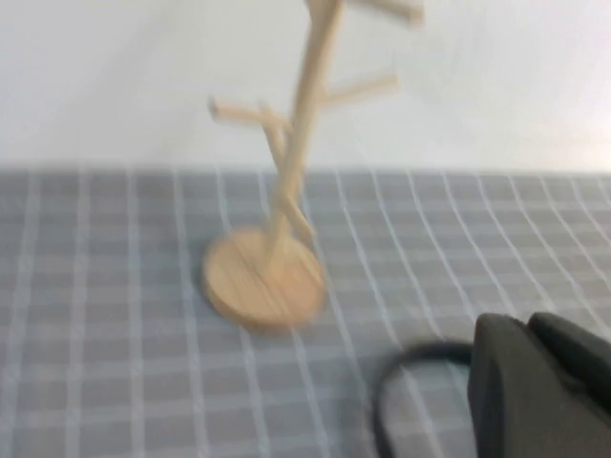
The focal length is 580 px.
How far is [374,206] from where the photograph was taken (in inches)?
28.18

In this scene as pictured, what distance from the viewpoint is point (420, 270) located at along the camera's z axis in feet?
2.121

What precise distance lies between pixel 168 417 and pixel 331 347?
0.162 metres

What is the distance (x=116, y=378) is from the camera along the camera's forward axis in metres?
0.491

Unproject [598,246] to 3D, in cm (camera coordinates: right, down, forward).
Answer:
(37.3, 1.2, 72.9)

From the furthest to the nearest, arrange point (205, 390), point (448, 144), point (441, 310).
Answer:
point (448, 144)
point (441, 310)
point (205, 390)

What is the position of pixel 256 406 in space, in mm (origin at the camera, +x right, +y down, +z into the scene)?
(-36, 145, 492)

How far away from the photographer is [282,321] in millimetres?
540

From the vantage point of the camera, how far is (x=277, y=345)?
0.540 meters

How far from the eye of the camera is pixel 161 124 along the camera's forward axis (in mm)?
625

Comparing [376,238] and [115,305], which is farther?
[376,238]

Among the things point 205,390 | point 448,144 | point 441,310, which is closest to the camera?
point 205,390

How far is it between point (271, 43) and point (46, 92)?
227mm

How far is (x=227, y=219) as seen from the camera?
2.148 feet

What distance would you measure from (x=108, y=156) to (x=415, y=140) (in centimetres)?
36.7

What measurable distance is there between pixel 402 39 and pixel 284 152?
226 millimetres

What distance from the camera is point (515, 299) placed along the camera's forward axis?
637 mm

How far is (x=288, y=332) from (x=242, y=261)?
0.291 feet

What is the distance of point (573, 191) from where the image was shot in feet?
2.664

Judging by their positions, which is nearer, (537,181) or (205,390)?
(205,390)

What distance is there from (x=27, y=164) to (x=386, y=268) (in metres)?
0.406

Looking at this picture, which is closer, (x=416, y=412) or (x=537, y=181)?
(x=416, y=412)

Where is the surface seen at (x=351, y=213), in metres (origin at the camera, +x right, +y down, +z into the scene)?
(0.063, -0.028, 0.699)
